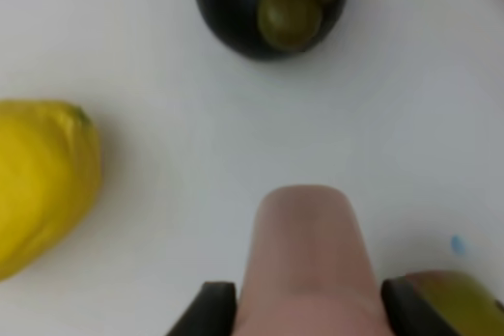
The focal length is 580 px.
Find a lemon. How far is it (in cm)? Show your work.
Position in the image: (40, 145)
Edges: (41, 100), (41, 253)
Apparent size = 253 − 100 = 153 px
Real size ≈ 5.5 cm
Depth = focal length × real size / apparent size = 580 × 5.5 / 153 = 20.8 cm
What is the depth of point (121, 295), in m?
0.266
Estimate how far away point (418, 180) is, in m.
0.285
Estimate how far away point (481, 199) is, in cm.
29.2
